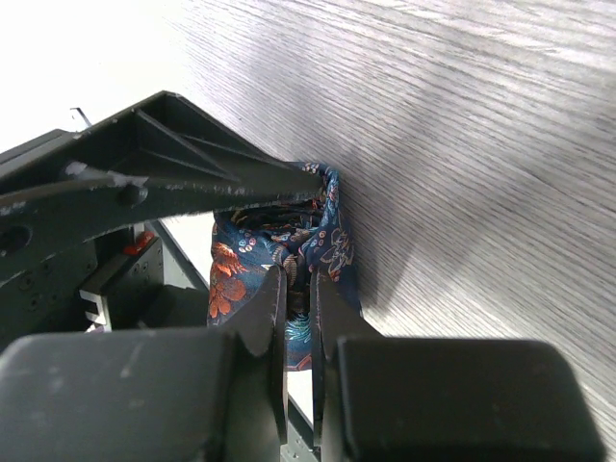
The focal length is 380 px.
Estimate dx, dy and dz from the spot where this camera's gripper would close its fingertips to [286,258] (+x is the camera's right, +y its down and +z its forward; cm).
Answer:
(-0.6, -0.8, -1.1)

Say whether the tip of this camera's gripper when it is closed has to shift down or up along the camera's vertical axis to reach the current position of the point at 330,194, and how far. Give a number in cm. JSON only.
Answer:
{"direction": "up", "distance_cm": 3.3}

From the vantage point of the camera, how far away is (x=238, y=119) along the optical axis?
0.233 metres

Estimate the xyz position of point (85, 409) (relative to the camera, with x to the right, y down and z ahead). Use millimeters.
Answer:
(-18, 14, 30)

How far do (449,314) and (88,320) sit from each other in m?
0.165

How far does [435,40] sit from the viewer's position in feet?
0.396

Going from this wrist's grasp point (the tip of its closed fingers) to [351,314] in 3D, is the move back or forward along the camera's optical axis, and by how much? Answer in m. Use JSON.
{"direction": "back", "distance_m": 0.054}

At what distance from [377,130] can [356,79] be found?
0.073 ft

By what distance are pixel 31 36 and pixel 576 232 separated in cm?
79.8

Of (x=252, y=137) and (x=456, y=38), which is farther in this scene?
(x=252, y=137)

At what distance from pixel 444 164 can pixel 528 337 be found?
0.218 feet

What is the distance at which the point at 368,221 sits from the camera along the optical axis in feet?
0.565

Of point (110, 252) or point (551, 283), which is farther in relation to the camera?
point (110, 252)

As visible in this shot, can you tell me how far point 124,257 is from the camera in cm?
18.7

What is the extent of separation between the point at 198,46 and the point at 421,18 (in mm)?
170

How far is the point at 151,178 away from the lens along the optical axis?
0.123 meters

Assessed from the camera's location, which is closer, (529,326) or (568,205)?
(568,205)

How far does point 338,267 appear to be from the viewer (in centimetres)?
15.0

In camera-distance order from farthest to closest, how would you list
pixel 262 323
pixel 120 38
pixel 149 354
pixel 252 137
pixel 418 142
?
pixel 120 38, pixel 252 137, pixel 418 142, pixel 262 323, pixel 149 354

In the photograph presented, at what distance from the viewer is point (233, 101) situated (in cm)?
23.1

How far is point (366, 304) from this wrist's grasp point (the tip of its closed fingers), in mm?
58

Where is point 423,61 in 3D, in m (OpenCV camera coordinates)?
(0.039, -0.057, 0.126)

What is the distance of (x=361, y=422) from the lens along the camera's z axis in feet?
0.116

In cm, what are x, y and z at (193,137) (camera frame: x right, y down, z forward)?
(-5.0, -4.1, 16.4)

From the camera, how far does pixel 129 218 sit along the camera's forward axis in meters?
0.123

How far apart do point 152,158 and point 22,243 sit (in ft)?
0.192

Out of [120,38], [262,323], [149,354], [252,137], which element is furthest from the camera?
[120,38]
